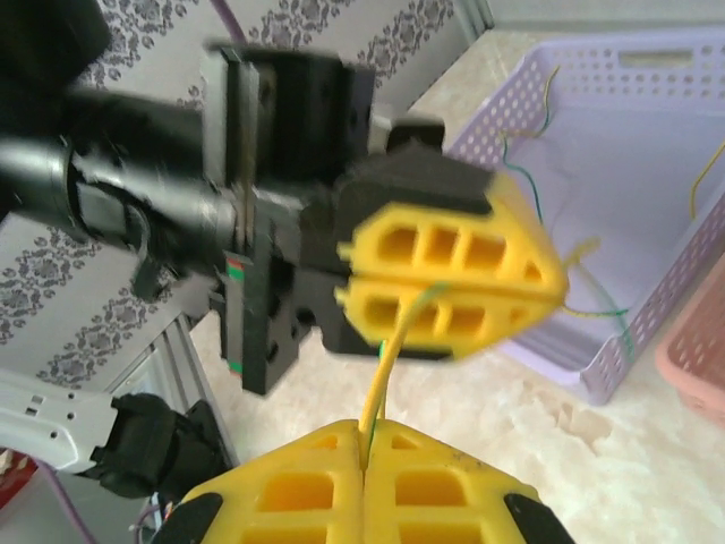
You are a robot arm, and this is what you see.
Between the spot at (x=630, y=215) and the spot at (x=424, y=53), the one more in the foreground is the spot at (x=630, y=215).
Out of the spot at (x=113, y=524) and the spot at (x=530, y=419), closest to the camera is the spot at (x=530, y=419).
From the viewpoint of this photo, the spot at (x=528, y=334) is 40.2 centimetres away.
Along the camera's viewing axis, the spot at (x=683, y=256) is 29.4 centimetres out.
